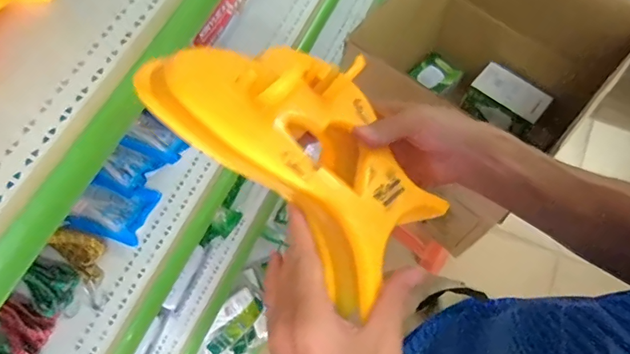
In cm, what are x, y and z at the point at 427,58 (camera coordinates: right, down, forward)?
(30.9, -32.4, 118.3)

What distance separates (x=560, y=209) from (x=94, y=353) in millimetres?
639

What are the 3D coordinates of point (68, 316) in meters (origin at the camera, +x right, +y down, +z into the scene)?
(-0.368, 0.207, 0.644)

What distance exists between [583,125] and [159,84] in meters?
1.890

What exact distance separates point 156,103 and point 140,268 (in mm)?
427

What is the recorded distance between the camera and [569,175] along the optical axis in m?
0.388

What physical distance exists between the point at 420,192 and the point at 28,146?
361mm

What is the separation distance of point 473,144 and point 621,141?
5.797 ft

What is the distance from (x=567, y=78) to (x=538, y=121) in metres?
0.123

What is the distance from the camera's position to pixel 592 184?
385mm

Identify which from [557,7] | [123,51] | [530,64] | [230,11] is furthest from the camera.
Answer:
[530,64]

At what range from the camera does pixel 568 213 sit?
0.392 metres

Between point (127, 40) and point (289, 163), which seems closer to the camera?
point (289, 163)

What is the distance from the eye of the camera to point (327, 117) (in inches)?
14.31

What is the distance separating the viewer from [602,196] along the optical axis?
1.247 feet

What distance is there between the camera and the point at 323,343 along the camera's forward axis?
0.264 metres

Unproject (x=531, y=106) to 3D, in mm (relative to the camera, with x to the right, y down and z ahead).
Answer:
(524, -171, 1045)

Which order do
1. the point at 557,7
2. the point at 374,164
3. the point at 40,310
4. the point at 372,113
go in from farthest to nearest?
the point at 557,7 > the point at 40,310 > the point at 372,113 > the point at 374,164

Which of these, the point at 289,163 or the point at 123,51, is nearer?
the point at 289,163

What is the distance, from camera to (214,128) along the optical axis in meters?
0.308

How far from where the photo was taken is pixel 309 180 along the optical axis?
0.314 meters

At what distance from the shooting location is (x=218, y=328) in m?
1.206

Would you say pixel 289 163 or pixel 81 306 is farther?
pixel 81 306
